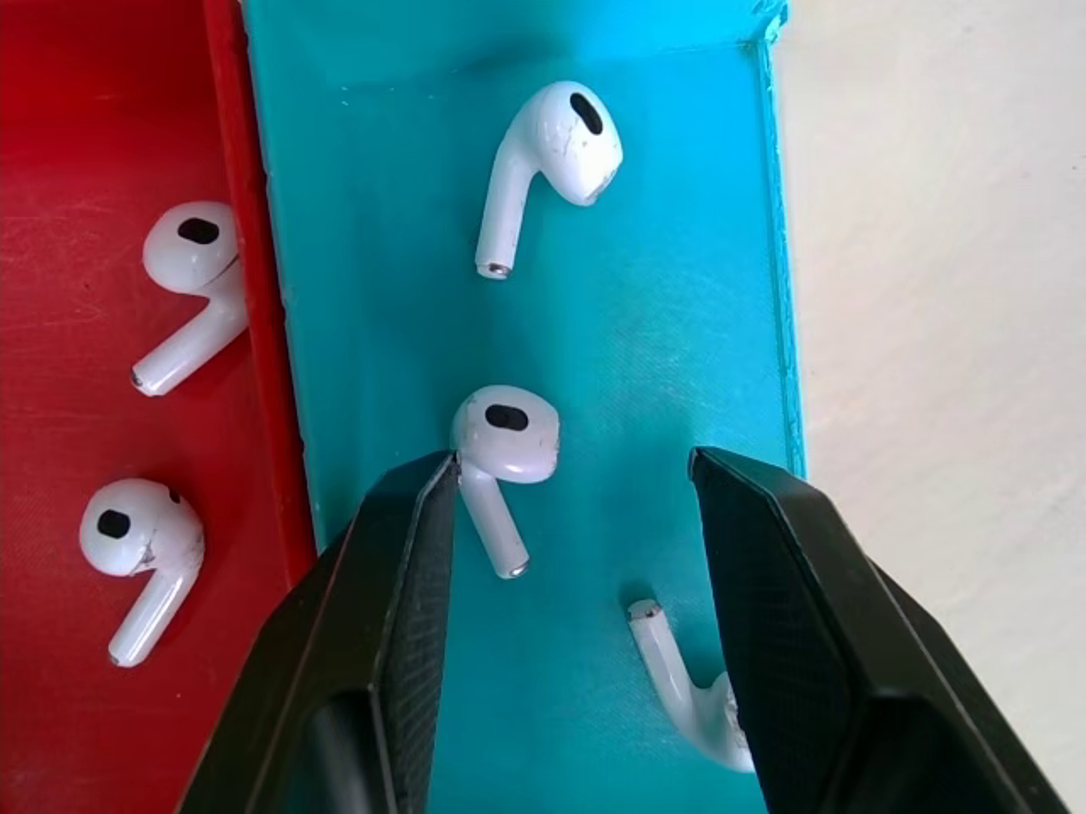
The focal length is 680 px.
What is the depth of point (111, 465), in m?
0.126
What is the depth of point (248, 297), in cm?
8.7
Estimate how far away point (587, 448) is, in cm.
11.7
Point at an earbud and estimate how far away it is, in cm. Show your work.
Pixel: (564, 136)
Edges: (475, 258), (600, 102)
Apparent size = sqrt((600 - 475)**2 + (258 - 102)**2) = 200 px
Physical size ~ 3.1 cm
Depth = focal length * physical size / apparent size = 680 * 3.1 / 200 = 10.5 cm
